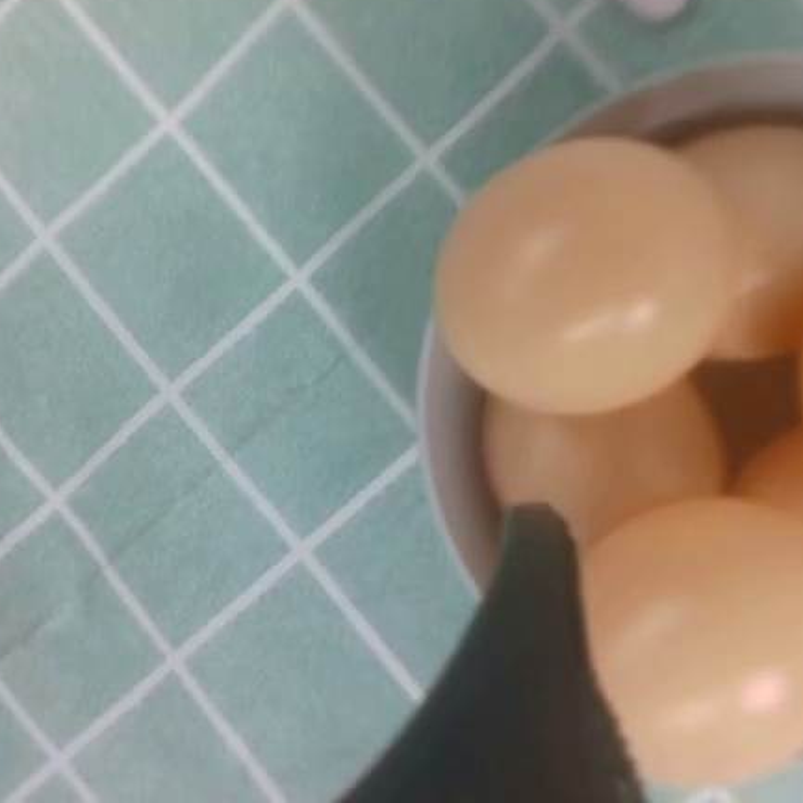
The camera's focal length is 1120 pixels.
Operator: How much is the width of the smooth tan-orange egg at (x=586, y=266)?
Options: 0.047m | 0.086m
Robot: 0.047m
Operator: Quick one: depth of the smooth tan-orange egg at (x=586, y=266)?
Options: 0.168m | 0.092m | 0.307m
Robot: 0.168m
